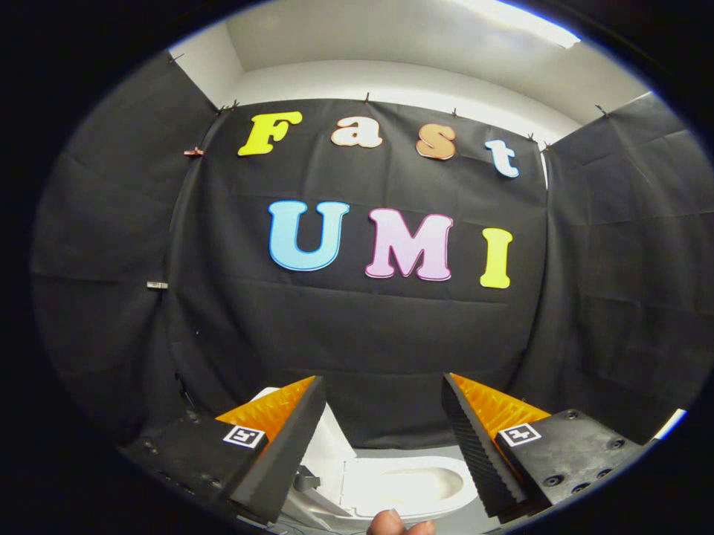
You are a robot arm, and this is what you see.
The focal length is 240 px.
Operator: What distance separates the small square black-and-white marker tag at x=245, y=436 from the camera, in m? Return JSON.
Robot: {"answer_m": 0.063}
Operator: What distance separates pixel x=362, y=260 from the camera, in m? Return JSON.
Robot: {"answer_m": 0.909}
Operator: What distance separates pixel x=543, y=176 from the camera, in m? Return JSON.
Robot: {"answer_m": 1.032}
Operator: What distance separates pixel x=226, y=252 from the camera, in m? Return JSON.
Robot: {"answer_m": 0.898}
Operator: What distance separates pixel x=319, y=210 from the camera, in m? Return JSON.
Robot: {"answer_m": 0.944}
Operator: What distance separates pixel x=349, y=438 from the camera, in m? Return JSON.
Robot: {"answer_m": 0.879}
